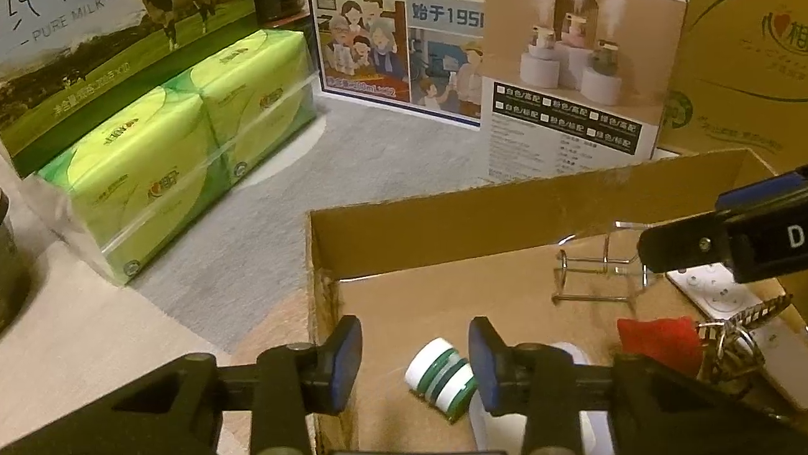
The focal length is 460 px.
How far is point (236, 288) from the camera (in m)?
0.293
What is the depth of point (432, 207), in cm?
26.8
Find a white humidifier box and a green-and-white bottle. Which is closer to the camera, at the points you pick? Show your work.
White humidifier box: pixel (579, 50), depth ≈ 26.2 cm
Green-and-white bottle: pixel (439, 376), depth ≈ 21.6 cm
Compare the depths: 21.6 < 26.2
Answer: green-and-white bottle
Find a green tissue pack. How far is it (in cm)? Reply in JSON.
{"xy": [181, 155], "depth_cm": 30.9}
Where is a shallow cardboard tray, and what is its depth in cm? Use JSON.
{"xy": [492, 208], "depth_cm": 27.7}
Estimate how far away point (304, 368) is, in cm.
10.0
